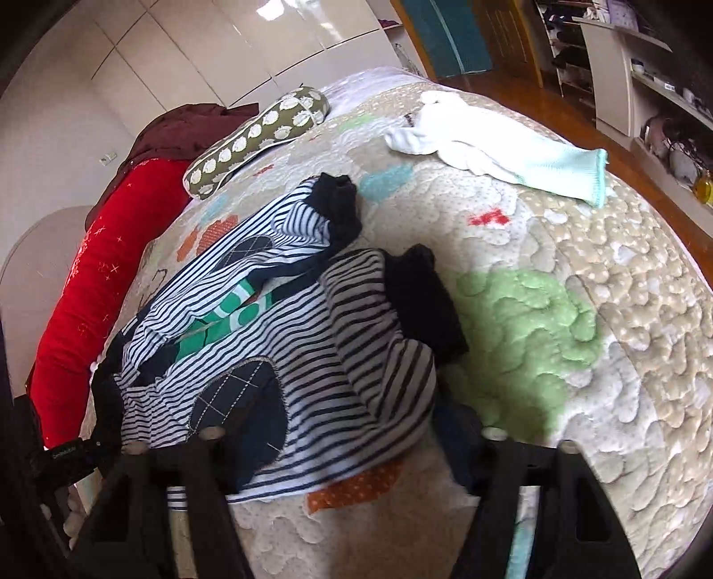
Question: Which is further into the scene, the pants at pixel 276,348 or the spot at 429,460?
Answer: The pants at pixel 276,348.

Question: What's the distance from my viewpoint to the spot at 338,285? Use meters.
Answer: 0.159 meters.

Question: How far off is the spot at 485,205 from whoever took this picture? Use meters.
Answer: 0.154 meters.

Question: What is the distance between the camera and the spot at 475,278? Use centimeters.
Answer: 13.6 centimeters.

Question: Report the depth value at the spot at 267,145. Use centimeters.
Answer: 52.3 centimeters.

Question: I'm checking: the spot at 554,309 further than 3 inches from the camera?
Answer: Yes.

